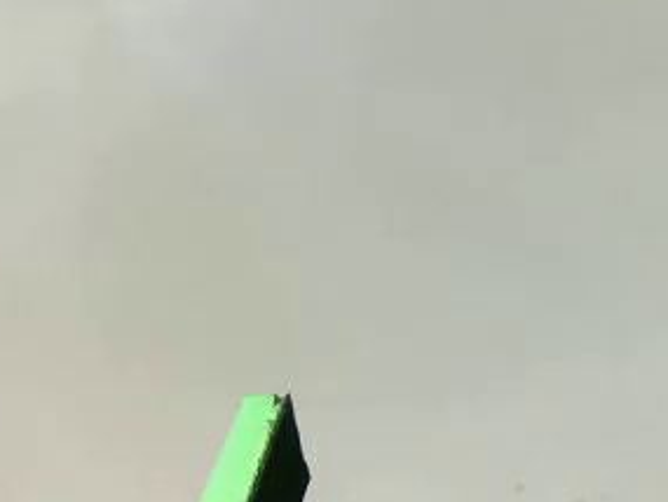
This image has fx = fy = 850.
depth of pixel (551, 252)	41.0 centimetres.
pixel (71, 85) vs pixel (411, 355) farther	Pixel (71, 85).
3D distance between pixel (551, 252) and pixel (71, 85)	39.0 centimetres.
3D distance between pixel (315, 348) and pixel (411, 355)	4.9 centimetres.
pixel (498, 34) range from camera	51.2 centimetres.
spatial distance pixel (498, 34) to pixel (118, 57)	28.5 centimetres.
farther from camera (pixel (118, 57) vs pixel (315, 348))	Pixel (118, 57).
